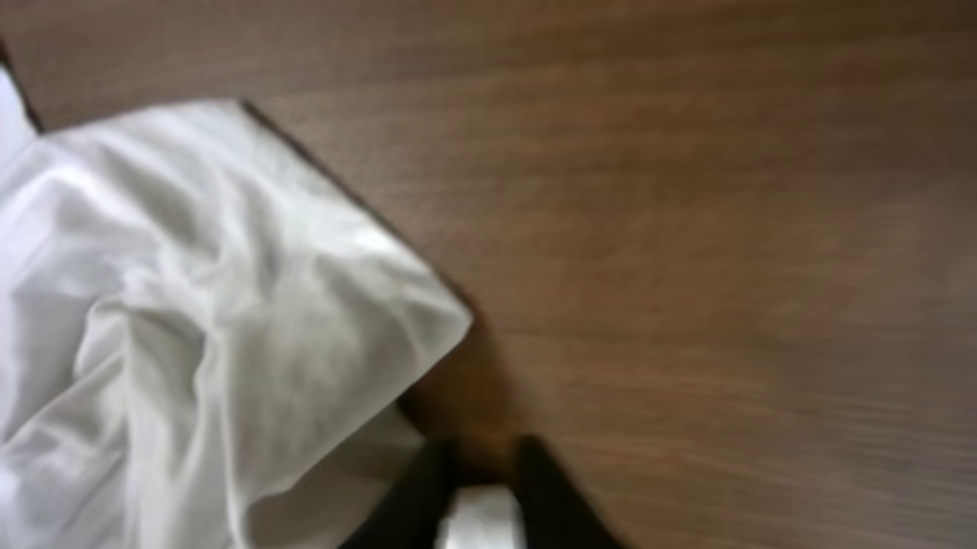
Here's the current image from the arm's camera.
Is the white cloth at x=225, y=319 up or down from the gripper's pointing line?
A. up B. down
B
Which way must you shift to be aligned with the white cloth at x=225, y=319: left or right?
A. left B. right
A
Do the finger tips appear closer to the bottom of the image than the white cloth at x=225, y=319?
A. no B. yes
B
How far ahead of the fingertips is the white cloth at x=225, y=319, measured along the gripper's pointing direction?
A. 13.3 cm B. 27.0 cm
A
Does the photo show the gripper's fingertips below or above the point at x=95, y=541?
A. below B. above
B
